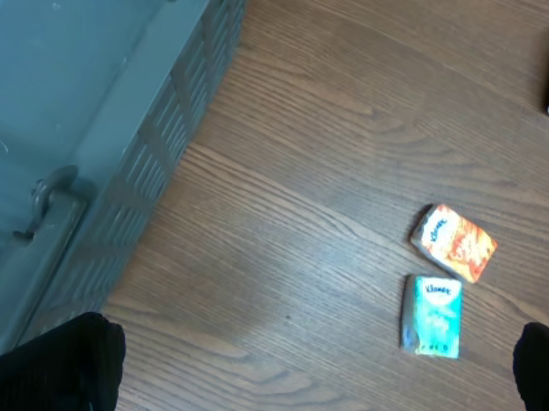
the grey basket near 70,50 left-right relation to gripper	left
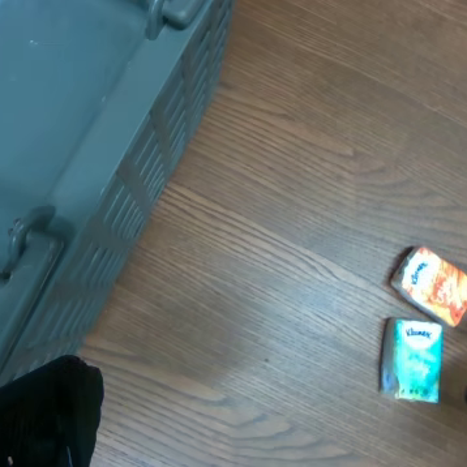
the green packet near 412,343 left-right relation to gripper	right
